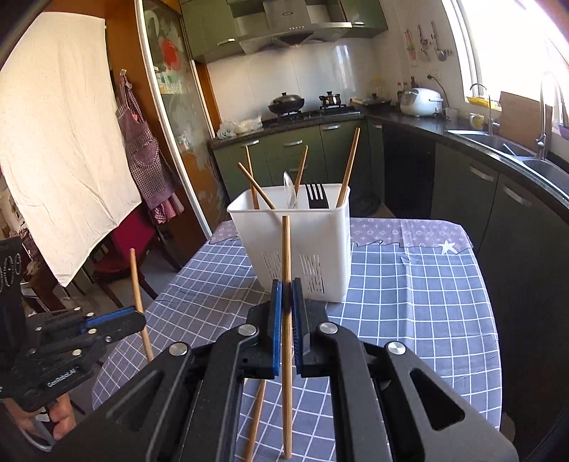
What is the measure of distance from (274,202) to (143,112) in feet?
4.027

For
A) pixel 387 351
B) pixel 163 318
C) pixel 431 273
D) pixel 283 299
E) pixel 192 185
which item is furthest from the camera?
pixel 192 185

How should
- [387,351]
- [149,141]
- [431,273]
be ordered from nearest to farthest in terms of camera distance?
[387,351], [431,273], [149,141]

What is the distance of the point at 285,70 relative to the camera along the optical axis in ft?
5.502

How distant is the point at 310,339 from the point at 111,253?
1.691 meters

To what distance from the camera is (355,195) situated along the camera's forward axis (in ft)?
6.222

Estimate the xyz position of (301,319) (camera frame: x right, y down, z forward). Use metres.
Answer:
(0.008, 0.035, 0.086)

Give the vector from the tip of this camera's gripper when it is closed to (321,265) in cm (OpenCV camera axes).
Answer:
(4.5, 0.0, 13.0)

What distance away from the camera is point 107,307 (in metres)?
1.415

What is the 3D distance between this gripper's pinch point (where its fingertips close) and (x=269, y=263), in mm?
164

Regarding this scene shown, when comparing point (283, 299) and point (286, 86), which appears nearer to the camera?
point (283, 299)

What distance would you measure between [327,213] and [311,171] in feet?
5.377

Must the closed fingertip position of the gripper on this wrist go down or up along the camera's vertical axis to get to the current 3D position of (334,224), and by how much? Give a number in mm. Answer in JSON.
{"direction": "up", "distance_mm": 47}

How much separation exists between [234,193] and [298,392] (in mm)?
1791

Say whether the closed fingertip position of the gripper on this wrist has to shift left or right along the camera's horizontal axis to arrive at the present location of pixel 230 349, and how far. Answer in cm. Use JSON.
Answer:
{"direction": "left", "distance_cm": 1.9}

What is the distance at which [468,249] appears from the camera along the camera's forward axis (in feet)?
0.969

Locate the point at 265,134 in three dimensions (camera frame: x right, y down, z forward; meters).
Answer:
(-0.131, -0.773, 1.568)

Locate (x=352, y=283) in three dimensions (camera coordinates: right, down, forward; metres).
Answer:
(0.109, 0.076, 0.322)

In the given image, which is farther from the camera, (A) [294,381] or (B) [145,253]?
(B) [145,253]

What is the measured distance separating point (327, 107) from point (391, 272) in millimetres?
1809

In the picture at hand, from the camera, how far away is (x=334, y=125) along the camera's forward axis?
60.18 inches

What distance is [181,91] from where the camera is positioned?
1.188m

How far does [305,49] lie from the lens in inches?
61.03

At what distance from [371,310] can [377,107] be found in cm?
187.8

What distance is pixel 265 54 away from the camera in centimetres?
157.5

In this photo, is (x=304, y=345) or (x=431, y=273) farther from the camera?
(x=431, y=273)

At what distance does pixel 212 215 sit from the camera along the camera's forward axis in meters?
1.508
